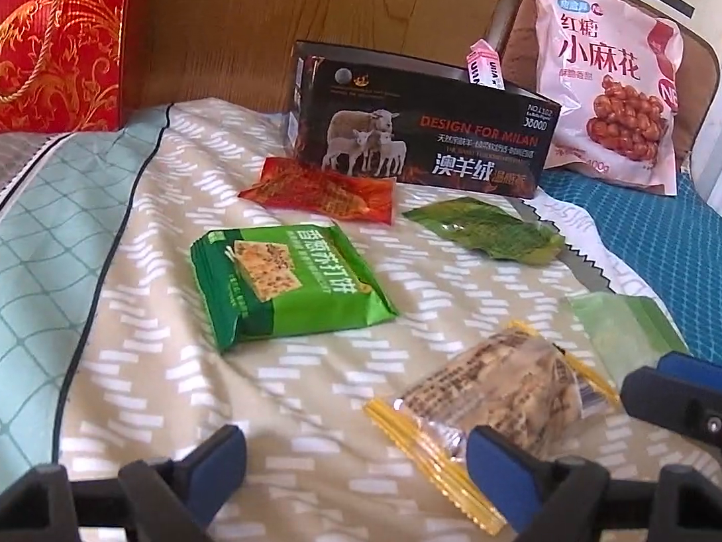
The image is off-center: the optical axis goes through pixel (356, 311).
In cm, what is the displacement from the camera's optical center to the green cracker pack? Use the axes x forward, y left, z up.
(20.0, 3.1, 1.6)
